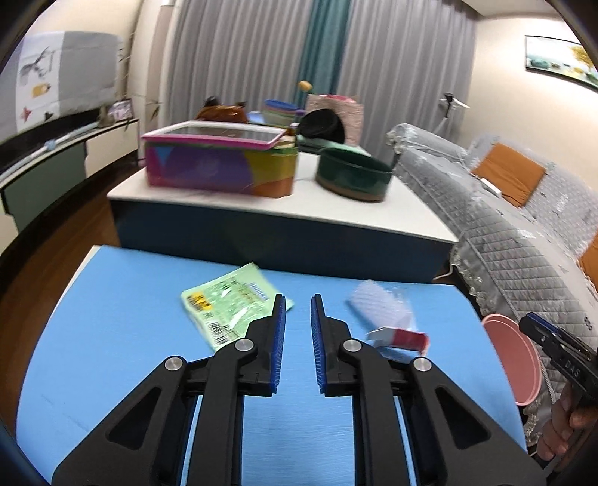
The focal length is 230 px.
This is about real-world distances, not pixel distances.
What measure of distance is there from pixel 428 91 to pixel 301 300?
94.85 inches

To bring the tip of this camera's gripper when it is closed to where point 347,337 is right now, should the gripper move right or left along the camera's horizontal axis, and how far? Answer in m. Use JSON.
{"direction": "right", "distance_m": 0.020}

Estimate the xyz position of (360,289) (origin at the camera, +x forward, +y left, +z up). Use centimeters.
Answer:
(29.9, -8.2, -6.3)

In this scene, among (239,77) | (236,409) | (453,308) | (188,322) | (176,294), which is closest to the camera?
(236,409)

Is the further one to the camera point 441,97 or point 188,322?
point 441,97

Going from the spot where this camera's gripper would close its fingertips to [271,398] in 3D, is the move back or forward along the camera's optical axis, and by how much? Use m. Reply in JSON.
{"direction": "forward", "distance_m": 0.063}

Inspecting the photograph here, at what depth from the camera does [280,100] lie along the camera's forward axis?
5.664ft

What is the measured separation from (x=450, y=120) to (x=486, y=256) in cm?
173.8

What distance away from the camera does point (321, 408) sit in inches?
7.53

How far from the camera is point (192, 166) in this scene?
0.944 ft

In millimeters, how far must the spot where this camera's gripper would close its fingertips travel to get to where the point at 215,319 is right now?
169

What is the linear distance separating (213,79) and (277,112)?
1.508 meters

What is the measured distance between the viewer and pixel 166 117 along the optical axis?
1.656m

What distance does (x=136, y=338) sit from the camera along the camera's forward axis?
20.4cm

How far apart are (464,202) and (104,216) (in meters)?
1.807

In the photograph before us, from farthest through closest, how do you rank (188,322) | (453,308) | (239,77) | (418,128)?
(239,77)
(418,128)
(453,308)
(188,322)

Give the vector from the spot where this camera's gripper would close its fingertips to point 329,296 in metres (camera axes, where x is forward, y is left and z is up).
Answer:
(0.193, -0.044, -0.041)

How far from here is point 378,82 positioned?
162.4cm

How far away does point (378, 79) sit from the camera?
63.23 inches

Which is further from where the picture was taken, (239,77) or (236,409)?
(239,77)

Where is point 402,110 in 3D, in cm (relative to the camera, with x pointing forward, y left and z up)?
(177.2, -98.9, 126.9)

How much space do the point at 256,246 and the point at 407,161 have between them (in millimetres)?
1464

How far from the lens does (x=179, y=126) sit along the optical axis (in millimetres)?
323

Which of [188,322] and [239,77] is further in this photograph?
[239,77]

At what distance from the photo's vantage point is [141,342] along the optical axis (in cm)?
20.2

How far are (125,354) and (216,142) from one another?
280mm

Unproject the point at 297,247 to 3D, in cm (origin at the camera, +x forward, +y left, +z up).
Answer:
(32.7, 0.2, -0.6)
